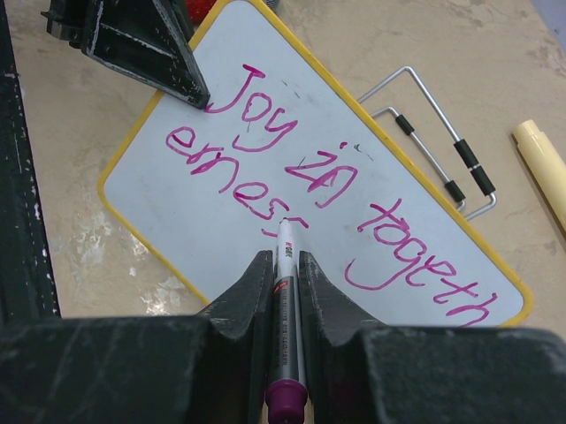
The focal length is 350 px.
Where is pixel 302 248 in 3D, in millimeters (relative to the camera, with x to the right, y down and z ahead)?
(10, 24, 263)

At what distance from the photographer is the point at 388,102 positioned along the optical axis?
0.434 meters

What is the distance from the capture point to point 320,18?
46.1 centimetres

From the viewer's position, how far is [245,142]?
249 millimetres

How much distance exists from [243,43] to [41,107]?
0.290 meters

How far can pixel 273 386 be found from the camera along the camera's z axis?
8.6 cm

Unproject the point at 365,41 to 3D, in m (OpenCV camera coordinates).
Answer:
(0.100, -0.234, 0.458)

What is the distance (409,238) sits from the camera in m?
0.243

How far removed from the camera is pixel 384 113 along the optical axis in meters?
0.429

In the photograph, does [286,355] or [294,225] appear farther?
[294,225]

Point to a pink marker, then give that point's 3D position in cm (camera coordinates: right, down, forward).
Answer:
(287, 301), at (-0.1, 2.8, 11.4)

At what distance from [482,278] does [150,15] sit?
0.284 metres

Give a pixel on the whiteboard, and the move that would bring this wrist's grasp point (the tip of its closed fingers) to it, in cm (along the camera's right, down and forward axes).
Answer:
(169,189), offset (-9.4, -4.0, 12.6)

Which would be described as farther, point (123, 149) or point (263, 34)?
point (123, 149)

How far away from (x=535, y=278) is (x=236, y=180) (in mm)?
355

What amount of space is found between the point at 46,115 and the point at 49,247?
15.1 centimetres

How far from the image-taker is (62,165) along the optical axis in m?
0.365

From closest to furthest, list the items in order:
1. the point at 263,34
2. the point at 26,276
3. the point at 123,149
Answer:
the point at 263,34
the point at 123,149
the point at 26,276

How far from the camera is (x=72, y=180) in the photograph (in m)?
0.361
